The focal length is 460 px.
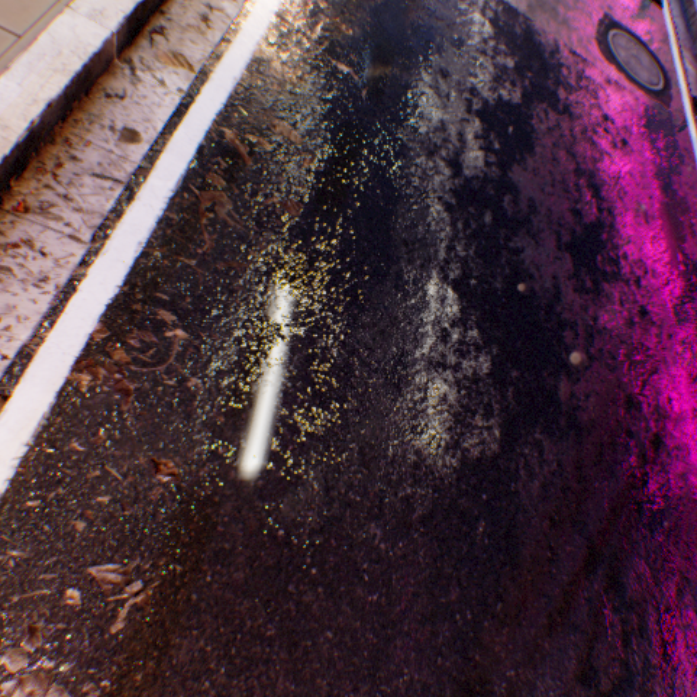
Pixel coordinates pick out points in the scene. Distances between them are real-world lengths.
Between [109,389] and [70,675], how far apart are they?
40.9 inches

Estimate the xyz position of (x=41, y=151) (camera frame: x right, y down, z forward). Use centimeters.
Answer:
(-147, -96, 235)

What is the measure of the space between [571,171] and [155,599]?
455cm

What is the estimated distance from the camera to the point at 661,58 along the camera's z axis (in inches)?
245

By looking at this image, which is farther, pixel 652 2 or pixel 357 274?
pixel 652 2

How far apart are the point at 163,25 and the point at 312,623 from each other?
137 inches

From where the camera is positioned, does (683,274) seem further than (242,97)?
Yes

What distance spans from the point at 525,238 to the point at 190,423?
2.83 metres

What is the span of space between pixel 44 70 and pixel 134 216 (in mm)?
772

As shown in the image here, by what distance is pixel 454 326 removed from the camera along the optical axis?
299cm

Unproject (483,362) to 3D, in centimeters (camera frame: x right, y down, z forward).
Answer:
(89, 9, 298)

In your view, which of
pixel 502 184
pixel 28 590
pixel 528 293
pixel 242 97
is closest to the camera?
pixel 28 590

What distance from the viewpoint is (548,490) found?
9.27 ft

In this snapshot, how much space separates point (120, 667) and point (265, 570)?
58 centimetres

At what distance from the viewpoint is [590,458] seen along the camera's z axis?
3.04 m

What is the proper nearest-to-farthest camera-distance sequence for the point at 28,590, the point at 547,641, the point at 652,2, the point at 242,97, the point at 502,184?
the point at 28,590 → the point at 547,641 → the point at 242,97 → the point at 502,184 → the point at 652,2

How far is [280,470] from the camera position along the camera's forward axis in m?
2.28

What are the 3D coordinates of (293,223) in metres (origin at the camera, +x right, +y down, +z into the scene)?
(-0.32, -0.76, 2.80)

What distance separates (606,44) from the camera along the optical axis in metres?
5.61

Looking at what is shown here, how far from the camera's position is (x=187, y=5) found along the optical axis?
3.06 metres

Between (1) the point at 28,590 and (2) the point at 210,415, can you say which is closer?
(1) the point at 28,590

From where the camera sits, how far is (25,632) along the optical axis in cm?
179

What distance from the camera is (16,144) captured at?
214cm
